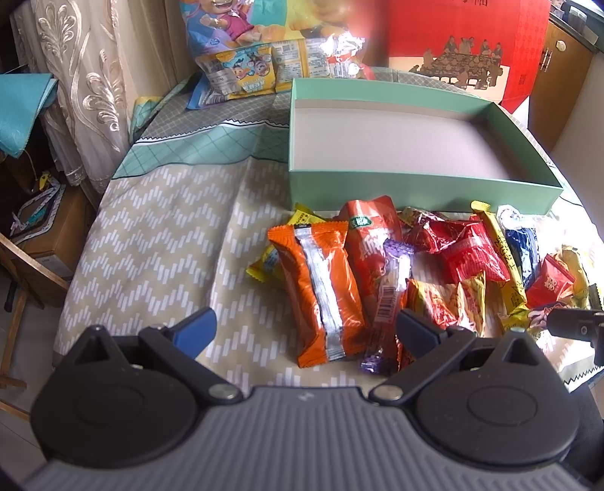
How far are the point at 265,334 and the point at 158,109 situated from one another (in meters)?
0.541

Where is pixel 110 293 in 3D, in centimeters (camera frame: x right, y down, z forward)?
(-21.6, 5.6, 25.4)

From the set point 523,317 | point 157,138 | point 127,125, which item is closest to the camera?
point 523,317

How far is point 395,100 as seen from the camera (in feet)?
1.370

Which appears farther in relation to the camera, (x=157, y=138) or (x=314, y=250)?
(x=157, y=138)

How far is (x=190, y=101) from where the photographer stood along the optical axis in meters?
0.473

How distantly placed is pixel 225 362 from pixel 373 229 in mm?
177

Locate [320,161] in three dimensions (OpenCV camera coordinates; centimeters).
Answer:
(2.0, -10.4, 35.0)

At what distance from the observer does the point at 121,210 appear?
1.055 ft

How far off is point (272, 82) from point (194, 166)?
24.0 centimetres

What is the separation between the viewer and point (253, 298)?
9.81 inches

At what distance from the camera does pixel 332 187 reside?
0.901 feet

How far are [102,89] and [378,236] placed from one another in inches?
21.87

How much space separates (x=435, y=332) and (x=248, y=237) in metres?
0.222

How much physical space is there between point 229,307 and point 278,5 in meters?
0.496

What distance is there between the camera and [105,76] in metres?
0.363

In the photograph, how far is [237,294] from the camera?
0.827 feet

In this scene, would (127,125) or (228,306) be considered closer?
(228,306)

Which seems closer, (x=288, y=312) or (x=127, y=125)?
(x=288, y=312)

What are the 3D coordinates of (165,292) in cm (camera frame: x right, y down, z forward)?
(-13.8, 5.0, 25.3)

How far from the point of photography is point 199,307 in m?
0.246

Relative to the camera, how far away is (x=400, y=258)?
232 millimetres

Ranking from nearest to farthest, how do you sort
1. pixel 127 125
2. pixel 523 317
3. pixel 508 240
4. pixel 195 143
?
1. pixel 523 317
2. pixel 508 240
3. pixel 195 143
4. pixel 127 125
